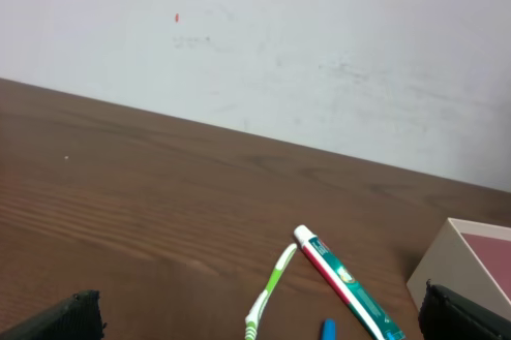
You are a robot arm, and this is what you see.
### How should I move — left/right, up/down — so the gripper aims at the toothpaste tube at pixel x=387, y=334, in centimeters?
Move the gripper 11.5 cm to the right and 17.0 cm down.

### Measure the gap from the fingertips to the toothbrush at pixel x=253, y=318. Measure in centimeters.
Estimated at 19.7 cm.

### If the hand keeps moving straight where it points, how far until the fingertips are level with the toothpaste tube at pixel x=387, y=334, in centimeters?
13.3 cm from the fingertips.

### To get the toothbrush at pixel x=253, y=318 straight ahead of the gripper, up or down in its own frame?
In the end effector's frame, the vertical direction toward the toothbrush at pixel x=253, y=318 is down.

